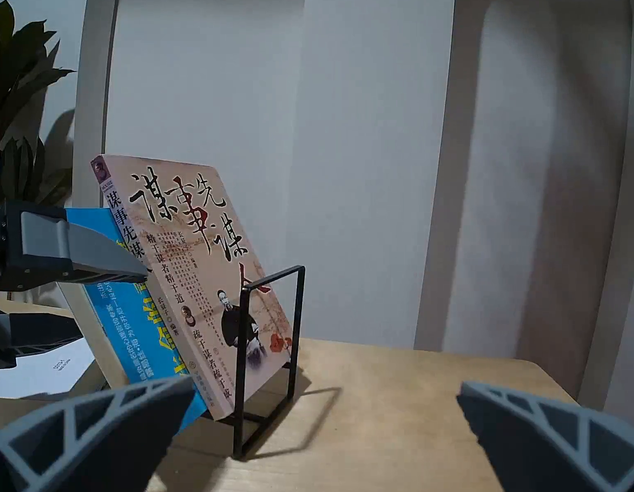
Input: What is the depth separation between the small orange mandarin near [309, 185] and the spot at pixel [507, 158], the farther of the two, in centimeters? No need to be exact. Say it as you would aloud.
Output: Not visible.
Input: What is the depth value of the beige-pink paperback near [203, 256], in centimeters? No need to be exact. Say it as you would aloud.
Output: Thirty-three centimetres.
